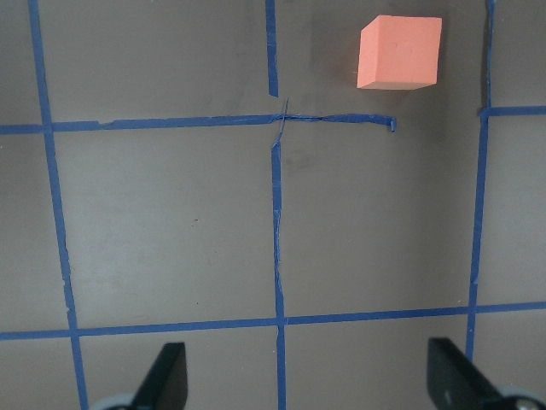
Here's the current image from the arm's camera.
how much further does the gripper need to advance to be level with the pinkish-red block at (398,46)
Around 23.1 cm forward.
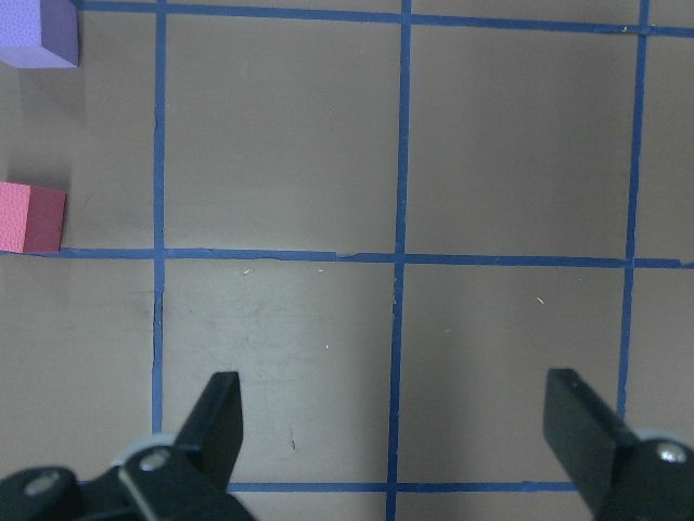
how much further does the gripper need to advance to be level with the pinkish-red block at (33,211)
Around 29.1 cm forward.
